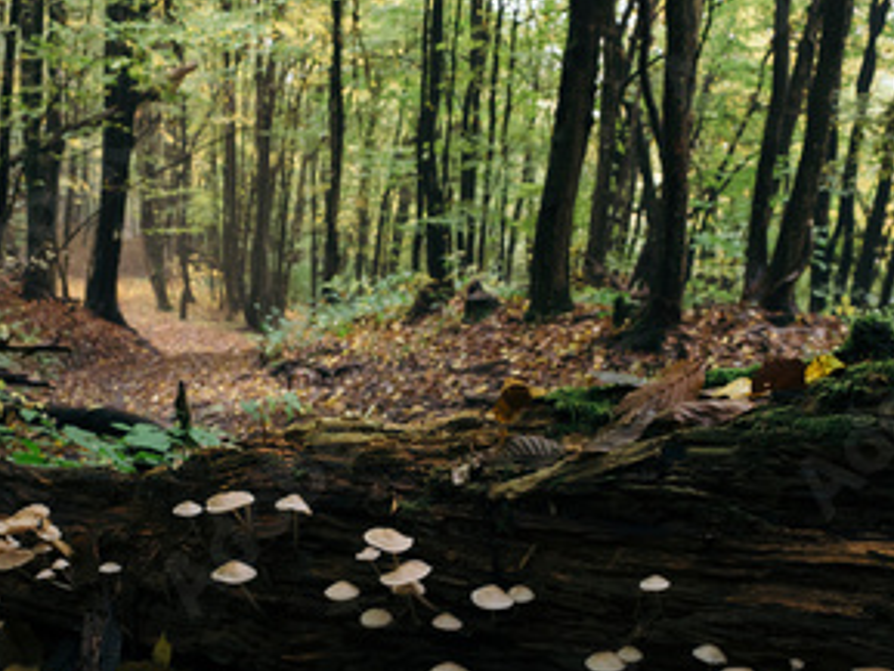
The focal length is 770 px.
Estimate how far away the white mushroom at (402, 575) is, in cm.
231.8
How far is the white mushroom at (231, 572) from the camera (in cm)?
250.6
